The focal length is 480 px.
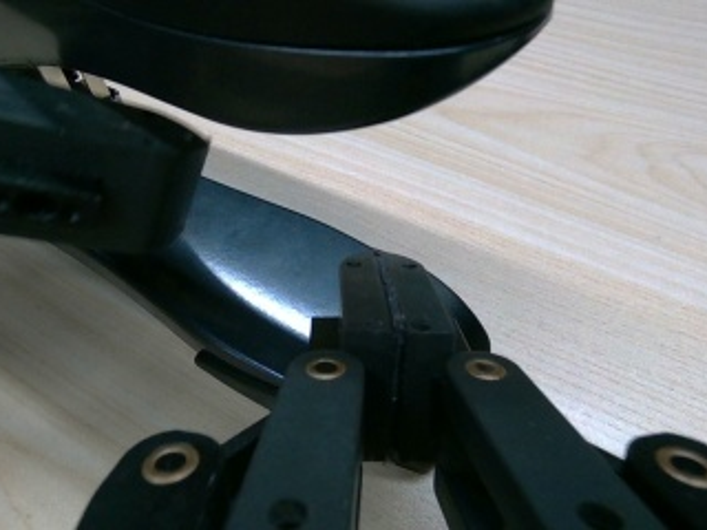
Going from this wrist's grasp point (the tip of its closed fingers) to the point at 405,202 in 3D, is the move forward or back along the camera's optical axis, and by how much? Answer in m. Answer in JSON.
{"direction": "forward", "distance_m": 0.049}

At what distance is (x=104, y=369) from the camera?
12.0cm

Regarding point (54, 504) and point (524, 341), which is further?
point (524, 341)

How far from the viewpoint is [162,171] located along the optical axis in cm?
8.2

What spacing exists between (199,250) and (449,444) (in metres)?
0.083

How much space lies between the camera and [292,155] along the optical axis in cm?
17.6

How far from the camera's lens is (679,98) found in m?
0.204

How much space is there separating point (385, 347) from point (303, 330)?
0.025 m

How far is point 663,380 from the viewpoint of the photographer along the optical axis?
123mm

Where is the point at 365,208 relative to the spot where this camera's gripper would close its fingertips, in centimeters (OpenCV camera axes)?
(-0.1, -2.5, 4.7)

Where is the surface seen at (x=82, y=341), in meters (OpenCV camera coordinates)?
(-0.073, 0.020, 0.126)

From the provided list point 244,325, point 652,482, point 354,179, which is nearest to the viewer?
point 652,482

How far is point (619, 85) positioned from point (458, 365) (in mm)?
193

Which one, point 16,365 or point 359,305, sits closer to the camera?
point 359,305

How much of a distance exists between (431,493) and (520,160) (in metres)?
0.122

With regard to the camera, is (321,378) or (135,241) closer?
(321,378)

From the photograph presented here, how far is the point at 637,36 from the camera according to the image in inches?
9.34

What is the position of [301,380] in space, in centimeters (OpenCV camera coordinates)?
(-0.7, 1.6, 6.6)

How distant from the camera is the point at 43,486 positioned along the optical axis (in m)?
0.103

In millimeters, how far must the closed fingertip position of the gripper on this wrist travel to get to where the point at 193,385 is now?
51

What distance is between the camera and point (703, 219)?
0.522 feet

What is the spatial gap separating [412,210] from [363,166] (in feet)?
0.090

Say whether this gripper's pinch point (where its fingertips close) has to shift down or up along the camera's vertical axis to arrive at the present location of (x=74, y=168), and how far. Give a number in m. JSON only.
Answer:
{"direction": "up", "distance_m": 0.022}

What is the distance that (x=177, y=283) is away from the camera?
12.1 centimetres

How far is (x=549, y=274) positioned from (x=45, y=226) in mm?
127

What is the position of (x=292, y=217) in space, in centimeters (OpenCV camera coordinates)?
(-1.6, -1.3, 12.9)

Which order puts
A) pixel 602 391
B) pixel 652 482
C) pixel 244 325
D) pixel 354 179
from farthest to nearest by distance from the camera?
pixel 354 179 > pixel 602 391 > pixel 244 325 > pixel 652 482
